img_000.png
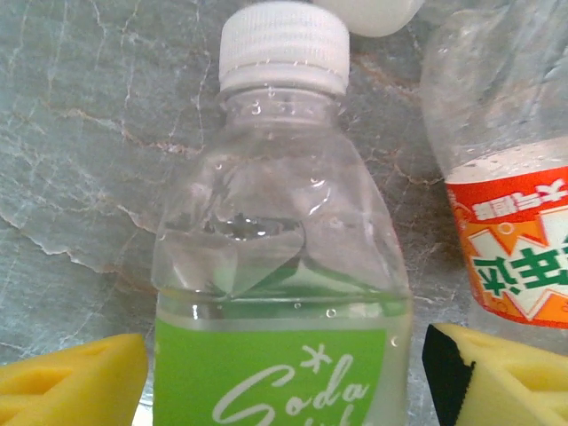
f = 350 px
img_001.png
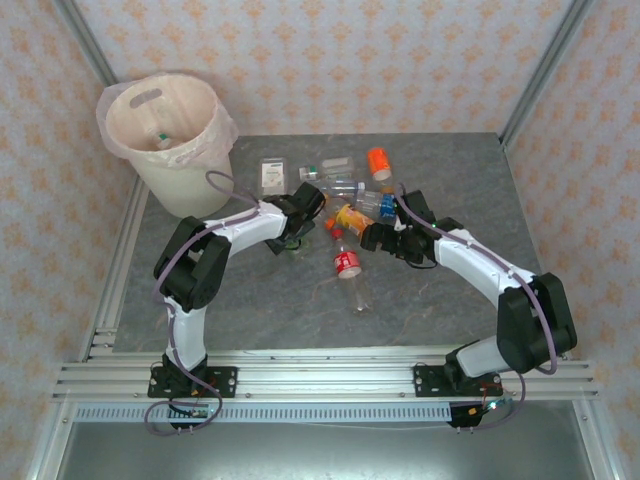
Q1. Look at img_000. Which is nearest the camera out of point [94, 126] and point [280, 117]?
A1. point [280, 117]

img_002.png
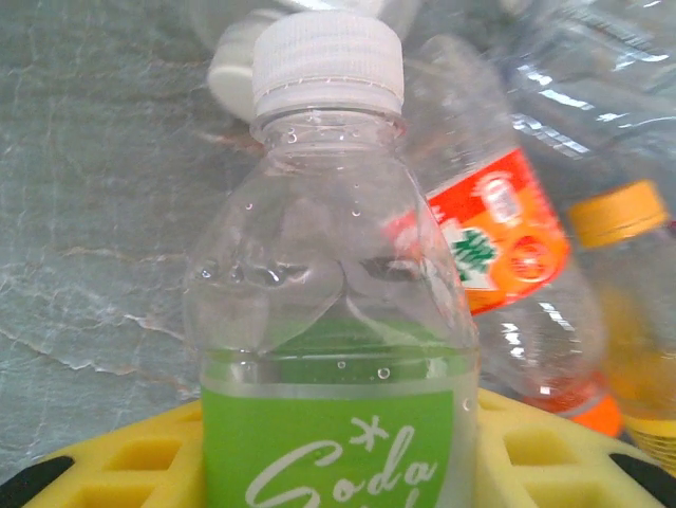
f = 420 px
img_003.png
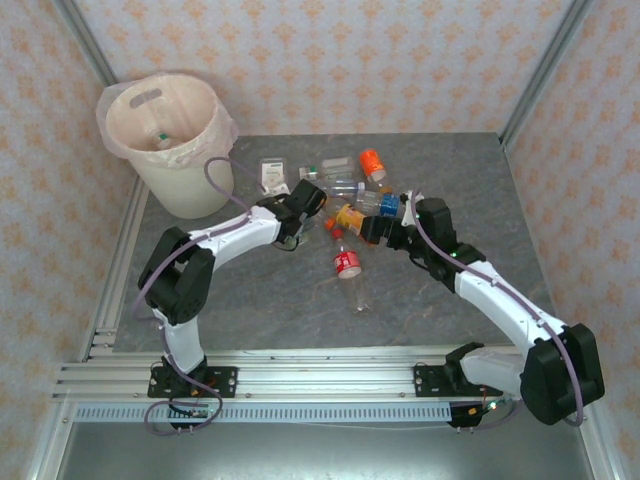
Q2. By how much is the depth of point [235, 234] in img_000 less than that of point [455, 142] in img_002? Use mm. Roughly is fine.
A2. 64

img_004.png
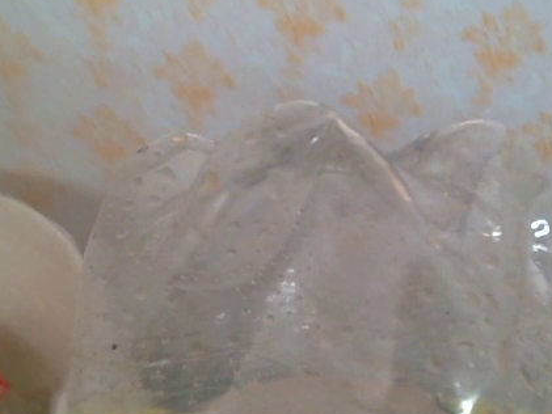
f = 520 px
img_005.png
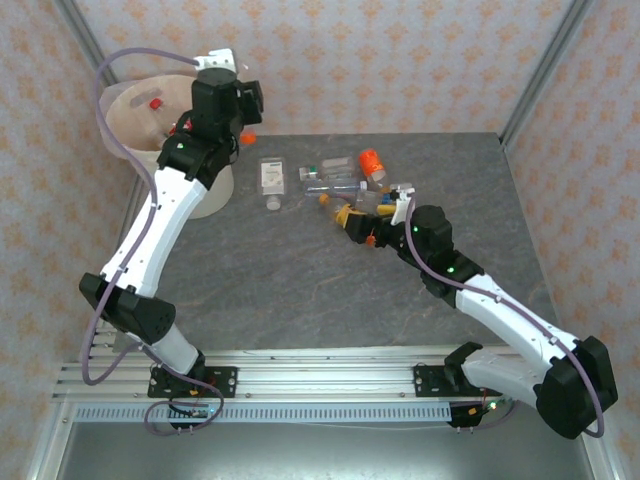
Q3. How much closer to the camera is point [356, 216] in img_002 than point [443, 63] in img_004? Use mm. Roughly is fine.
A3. 303

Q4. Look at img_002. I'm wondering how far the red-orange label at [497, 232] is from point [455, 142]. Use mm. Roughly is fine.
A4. 31

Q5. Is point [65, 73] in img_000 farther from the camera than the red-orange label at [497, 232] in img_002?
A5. no

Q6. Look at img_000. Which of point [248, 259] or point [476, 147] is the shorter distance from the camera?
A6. point [248, 259]

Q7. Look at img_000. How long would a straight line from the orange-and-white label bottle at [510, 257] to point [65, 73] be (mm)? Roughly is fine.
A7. 139

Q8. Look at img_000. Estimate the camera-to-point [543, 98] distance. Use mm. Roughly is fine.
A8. 78

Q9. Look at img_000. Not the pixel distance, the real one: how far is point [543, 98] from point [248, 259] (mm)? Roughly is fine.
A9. 75

